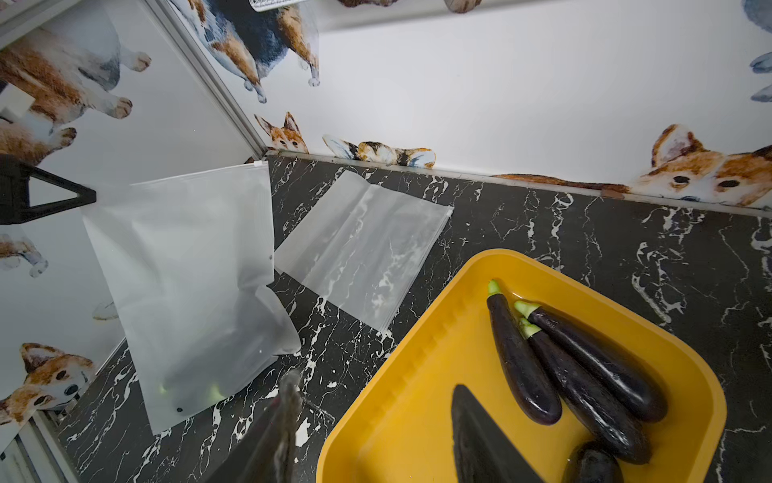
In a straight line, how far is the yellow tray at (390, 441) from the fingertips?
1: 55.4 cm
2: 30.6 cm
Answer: 2
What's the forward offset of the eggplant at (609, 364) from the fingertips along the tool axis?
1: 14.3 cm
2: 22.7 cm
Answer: 1
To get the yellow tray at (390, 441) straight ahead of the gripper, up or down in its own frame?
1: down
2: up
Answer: 1
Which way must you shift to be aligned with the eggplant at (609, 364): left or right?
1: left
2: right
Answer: 2
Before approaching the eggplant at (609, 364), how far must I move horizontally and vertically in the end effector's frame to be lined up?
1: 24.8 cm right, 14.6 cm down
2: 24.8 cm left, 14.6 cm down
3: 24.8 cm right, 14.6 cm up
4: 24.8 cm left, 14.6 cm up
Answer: 1
